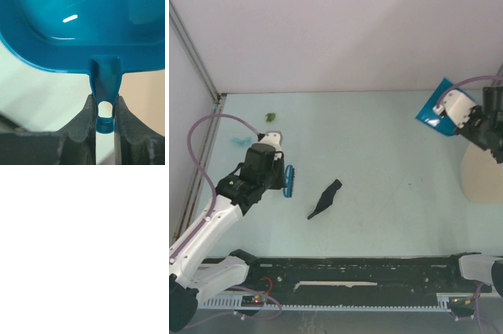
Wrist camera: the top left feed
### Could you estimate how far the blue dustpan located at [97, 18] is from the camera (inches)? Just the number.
4

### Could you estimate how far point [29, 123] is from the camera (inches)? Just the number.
16

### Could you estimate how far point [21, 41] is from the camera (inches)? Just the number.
4

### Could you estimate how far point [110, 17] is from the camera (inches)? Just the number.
4

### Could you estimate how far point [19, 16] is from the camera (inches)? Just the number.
4

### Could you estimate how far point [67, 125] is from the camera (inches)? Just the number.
4

